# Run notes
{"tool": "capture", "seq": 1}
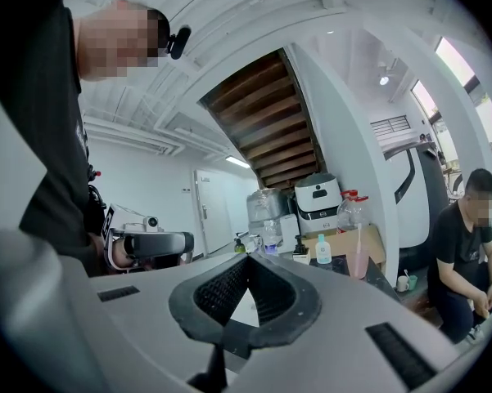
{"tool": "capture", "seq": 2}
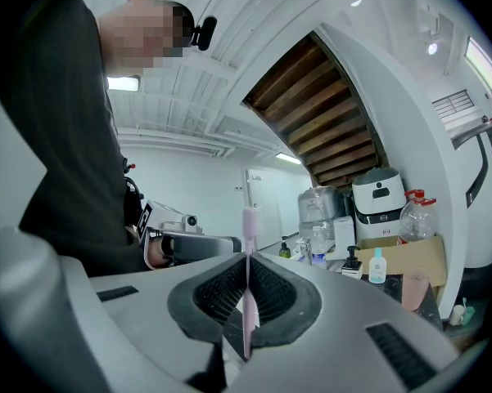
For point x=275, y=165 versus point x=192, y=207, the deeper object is point x=275, y=165.
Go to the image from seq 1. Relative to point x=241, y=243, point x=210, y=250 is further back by 202 centimetres.
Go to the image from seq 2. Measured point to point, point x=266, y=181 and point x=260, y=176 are 21 centimetres apart.
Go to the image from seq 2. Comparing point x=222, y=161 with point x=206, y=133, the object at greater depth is point x=222, y=161.
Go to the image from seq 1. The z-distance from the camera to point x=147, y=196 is 181 centimetres.
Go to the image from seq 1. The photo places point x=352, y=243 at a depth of 62 centimetres.
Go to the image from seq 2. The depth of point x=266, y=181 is 329 centimetres.
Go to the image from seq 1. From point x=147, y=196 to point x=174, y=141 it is 111 centimetres.
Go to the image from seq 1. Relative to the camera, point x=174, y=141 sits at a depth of 200 centimetres.
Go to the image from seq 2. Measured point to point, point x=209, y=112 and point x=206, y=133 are 36 centimetres apart.
